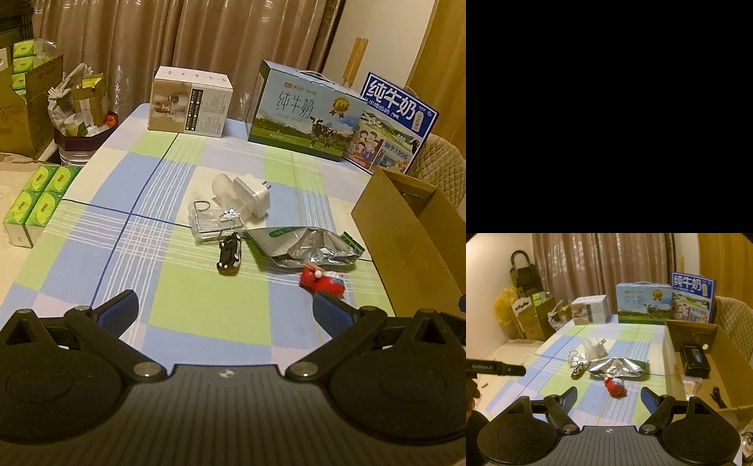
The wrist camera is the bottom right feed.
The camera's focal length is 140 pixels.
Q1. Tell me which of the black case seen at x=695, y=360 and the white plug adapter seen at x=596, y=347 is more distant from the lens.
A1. white plug adapter

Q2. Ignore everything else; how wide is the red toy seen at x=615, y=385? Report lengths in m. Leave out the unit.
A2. 0.048

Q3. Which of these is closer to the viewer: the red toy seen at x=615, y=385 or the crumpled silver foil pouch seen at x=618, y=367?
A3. red toy

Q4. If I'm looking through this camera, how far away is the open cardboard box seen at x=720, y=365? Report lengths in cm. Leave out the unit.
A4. 33.7

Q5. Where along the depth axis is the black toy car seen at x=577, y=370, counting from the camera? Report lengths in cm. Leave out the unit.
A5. 41.1

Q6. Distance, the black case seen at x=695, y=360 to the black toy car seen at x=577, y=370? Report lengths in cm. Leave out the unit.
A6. 36.6

